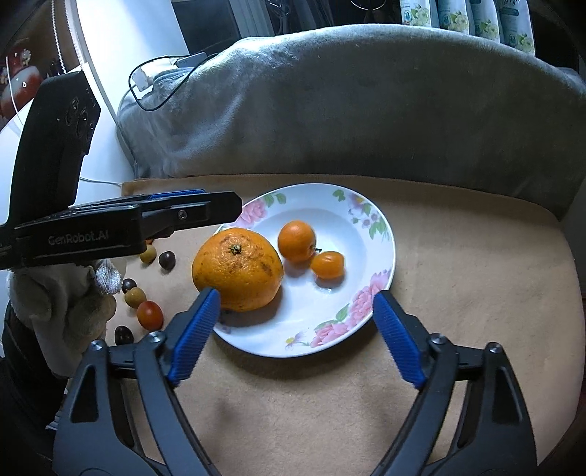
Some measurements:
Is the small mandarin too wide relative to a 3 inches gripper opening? No.
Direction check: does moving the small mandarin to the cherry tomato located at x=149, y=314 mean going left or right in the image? Left.
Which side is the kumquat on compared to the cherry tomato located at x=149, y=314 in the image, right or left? Right.
